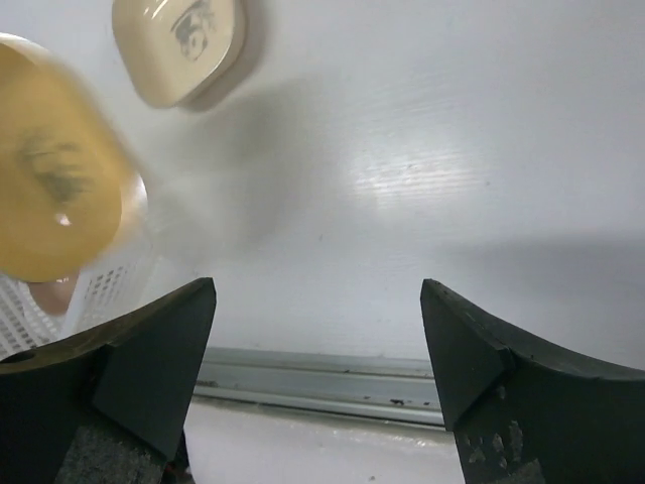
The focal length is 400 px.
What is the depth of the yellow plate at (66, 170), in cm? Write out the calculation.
True size ≈ 13.2 cm
Edge pixels: (67, 73), (67, 273)
Apparent size = 273 − 73 = 200 px
Distance = focal length × true size / apparent size = 400 × 13.2 / 200 = 26.4 cm
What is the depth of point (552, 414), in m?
0.06
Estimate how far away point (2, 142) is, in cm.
25.1
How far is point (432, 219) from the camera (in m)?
0.30
